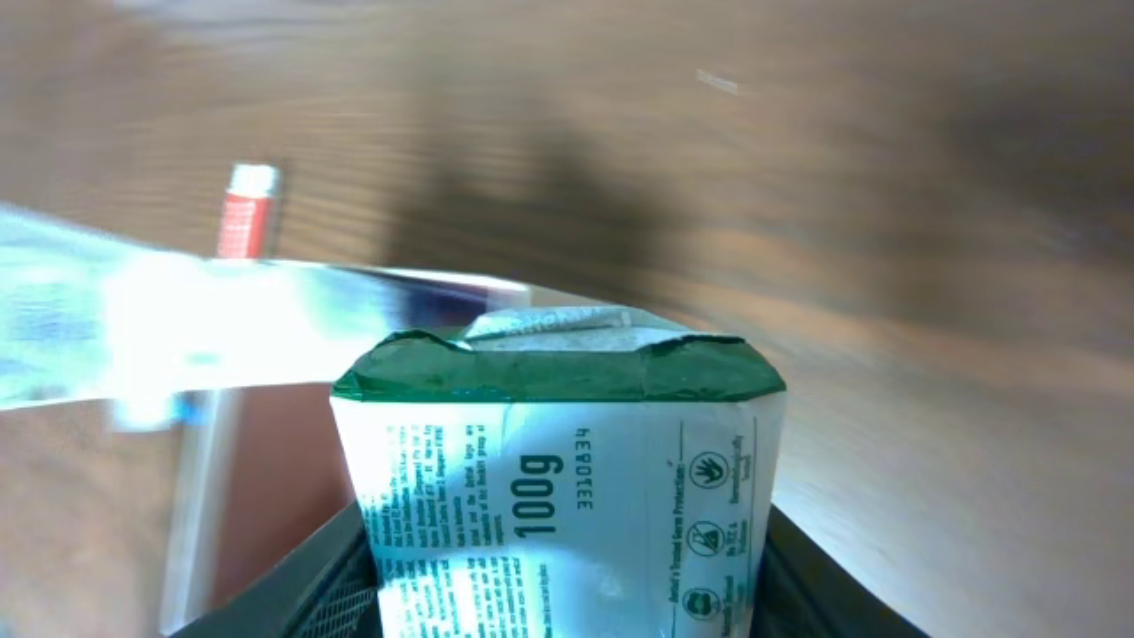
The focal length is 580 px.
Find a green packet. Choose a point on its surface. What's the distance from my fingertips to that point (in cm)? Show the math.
Where the fingertips would meet: pixel (560, 527), depth ≈ 9.5 cm
Green packet: pixel (560, 431), depth ≈ 6.5 cm
Forward = object depth - fingertip depth = 6.5 - 9.5 = -3.0 cm
Right of the fingertips ≈ 0.0 cm
Down from the fingertips ≈ -2.2 cm
Total distance = √(forward² + right² + down²) = √((-3.0)² + 0.0² + (-2.2)²) = 3.7 cm
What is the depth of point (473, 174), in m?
0.328
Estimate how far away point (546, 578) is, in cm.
7.2
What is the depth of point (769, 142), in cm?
23.9
